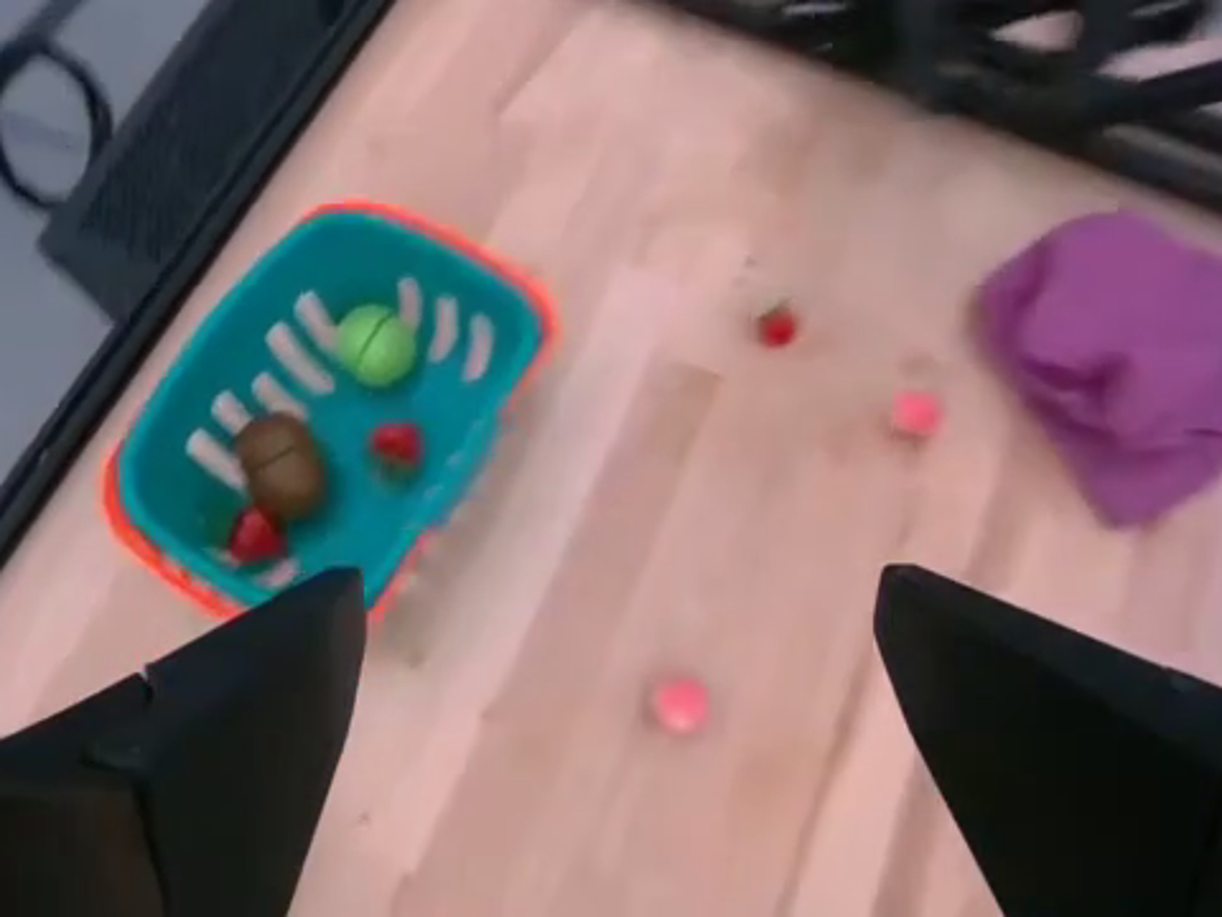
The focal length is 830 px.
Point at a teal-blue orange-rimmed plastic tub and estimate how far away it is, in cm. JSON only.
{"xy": [362, 253], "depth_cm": 48.6}
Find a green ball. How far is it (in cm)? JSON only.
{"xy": [375, 352], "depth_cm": 49.9}
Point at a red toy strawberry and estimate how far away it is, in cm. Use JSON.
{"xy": [255, 546], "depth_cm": 47.3}
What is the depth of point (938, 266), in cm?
58.2
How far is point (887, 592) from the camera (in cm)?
10.6
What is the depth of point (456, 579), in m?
0.50
